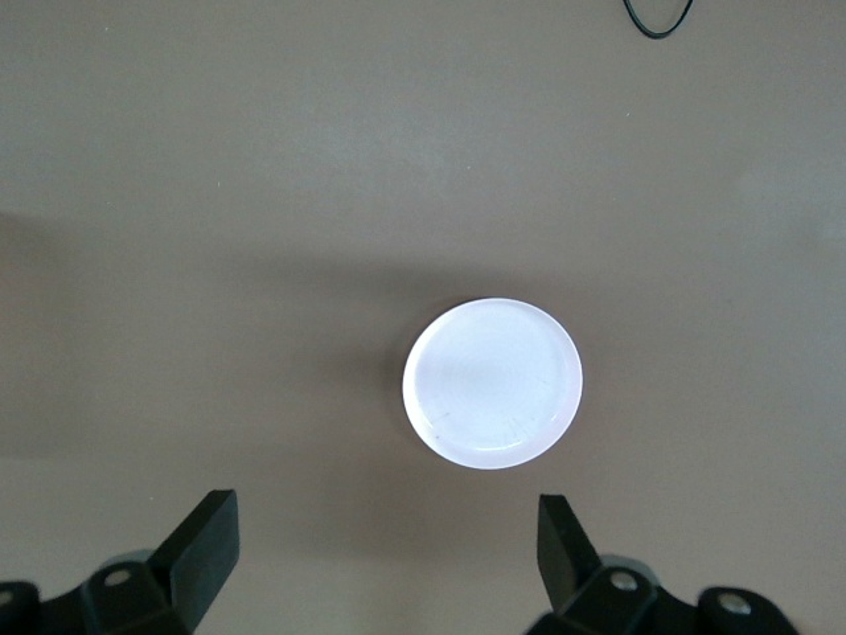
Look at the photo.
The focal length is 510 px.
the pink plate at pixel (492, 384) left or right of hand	right
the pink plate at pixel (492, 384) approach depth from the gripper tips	0.370 meters
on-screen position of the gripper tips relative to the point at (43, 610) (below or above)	above
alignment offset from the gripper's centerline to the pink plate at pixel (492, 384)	0.084 meters to the right / 0.051 meters down
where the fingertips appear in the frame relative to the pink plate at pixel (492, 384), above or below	below
